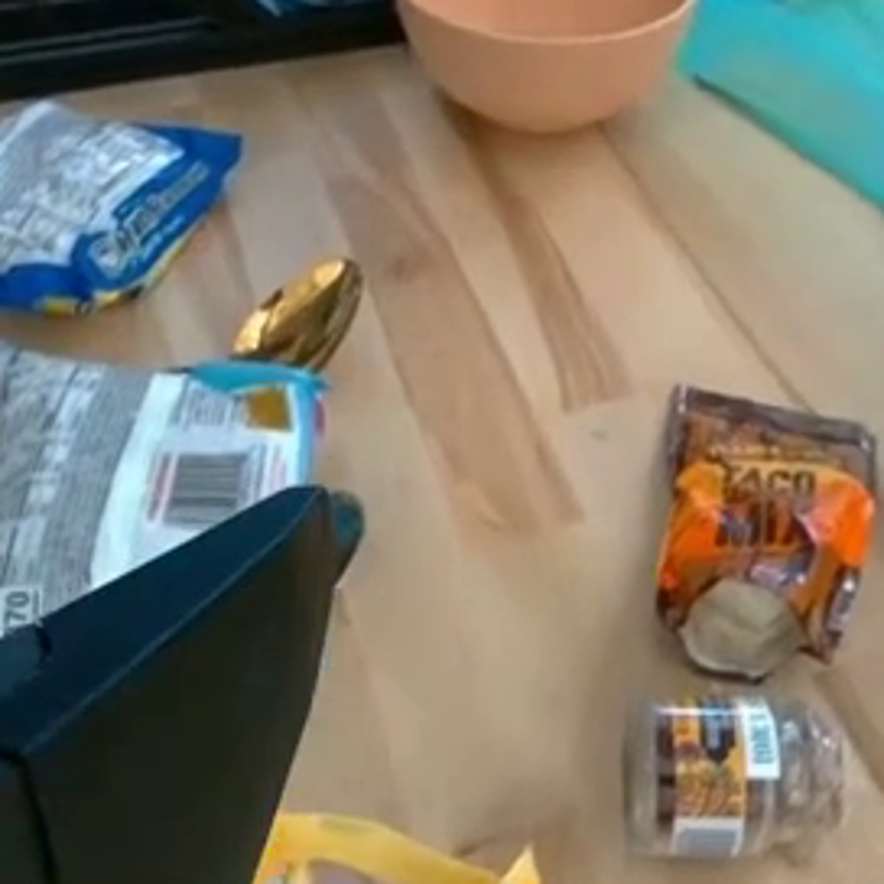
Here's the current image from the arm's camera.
Does the orange snack packet measure less than 4 centimetres from side to side? True or false?
Answer:
False
Range to the orange snack packet?
Answer:
34.5 centimetres
